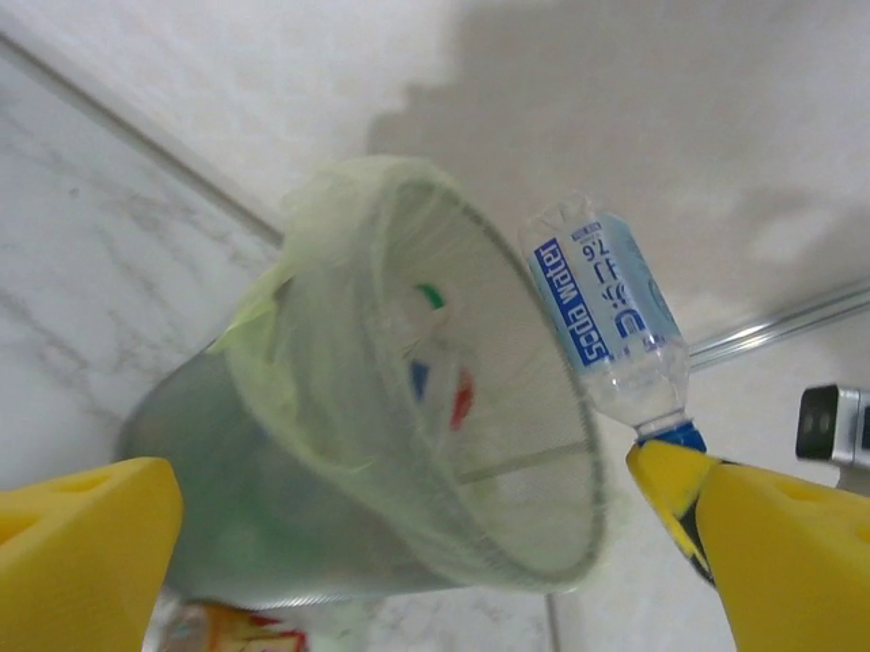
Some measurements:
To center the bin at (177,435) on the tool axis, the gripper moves 6.7 inches to the left and 6.3 inches down.
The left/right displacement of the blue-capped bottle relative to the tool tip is 3.5 inches to the right.
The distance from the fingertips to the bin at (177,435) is 11.9 inches.
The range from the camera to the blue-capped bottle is 11.4 inches.
